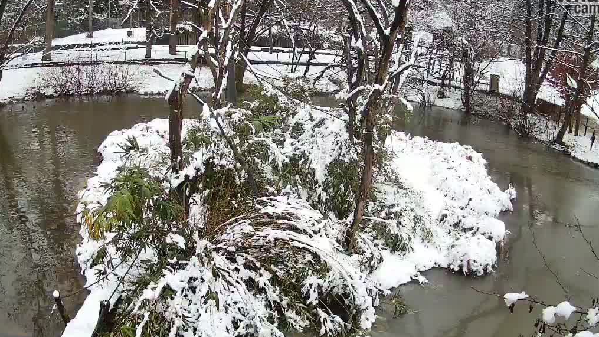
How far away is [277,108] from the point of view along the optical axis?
9.06m

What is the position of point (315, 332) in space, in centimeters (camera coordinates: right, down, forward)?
(20, 203, 663)

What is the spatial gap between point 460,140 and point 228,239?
11229mm

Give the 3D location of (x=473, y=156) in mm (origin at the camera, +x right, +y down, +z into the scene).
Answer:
(4134, -293, 12961)

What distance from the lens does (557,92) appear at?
19.2 meters

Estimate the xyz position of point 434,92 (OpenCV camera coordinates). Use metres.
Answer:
(5.35, -2.99, 21.53)

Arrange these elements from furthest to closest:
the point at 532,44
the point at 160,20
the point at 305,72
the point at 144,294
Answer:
the point at 160,20 → the point at 532,44 → the point at 305,72 → the point at 144,294

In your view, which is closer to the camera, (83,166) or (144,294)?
(144,294)

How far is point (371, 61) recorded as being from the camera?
14.0 meters

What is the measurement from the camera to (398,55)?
822 centimetres

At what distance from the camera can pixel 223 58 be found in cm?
783

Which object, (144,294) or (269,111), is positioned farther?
(269,111)

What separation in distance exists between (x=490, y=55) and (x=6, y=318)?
18.8 meters

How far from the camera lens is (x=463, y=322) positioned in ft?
23.8

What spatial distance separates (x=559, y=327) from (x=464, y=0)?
19039 mm

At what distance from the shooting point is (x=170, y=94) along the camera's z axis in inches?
245

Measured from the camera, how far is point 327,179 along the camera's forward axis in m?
8.07

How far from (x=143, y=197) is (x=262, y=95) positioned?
3.86 metres

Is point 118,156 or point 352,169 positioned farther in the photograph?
point 118,156

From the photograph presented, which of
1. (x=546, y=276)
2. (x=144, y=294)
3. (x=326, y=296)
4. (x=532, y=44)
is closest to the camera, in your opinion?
(x=144, y=294)

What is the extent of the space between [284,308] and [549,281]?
4.29m

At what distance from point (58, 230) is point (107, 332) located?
157 inches

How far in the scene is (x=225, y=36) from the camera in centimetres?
766
